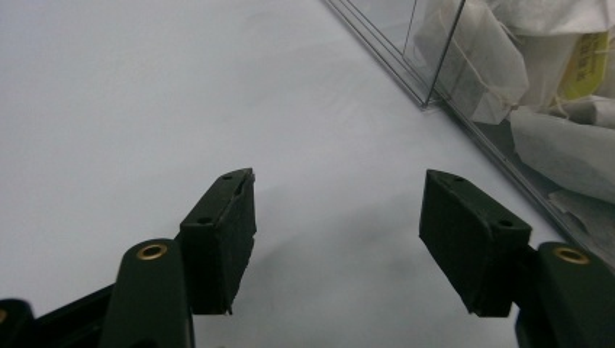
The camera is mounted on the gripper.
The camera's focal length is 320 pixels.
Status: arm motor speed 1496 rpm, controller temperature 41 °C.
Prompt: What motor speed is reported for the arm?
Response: The reported arm motor speed is 1496 rpm.

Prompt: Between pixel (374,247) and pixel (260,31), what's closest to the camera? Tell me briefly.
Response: Going with pixel (374,247).

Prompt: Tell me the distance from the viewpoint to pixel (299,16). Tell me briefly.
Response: Roughly 21.4 centimeters.

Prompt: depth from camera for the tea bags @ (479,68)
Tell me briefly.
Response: 12.7 centimeters.

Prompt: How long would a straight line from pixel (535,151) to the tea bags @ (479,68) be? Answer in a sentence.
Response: That's roughly 3.9 centimeters.

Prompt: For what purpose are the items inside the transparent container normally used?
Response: Brewing tea

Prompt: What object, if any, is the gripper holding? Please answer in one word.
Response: Nothing

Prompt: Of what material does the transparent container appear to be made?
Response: Clear plastic or acrylic

